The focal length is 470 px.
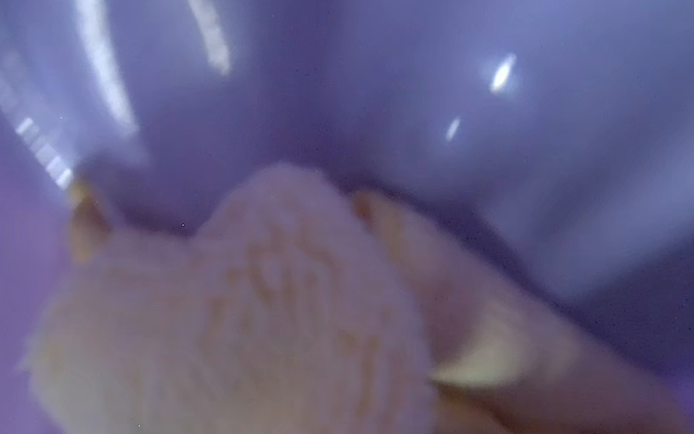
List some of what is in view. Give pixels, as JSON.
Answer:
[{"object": "cloth", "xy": [248, 351]}]

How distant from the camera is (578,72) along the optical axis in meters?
0.060

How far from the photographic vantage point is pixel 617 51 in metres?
0.058

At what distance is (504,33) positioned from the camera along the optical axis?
0.193 feet

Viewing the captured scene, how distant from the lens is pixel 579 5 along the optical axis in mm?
57

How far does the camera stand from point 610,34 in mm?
58

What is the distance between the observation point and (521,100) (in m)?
0.063
